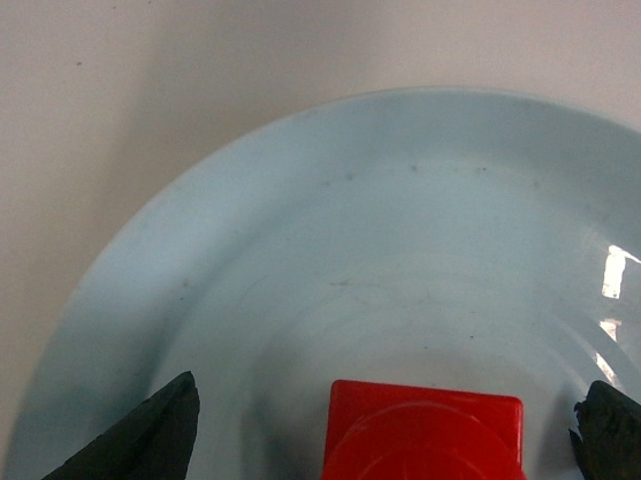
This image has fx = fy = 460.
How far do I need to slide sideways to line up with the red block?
Right by 0.003 m
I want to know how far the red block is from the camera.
0.069 m
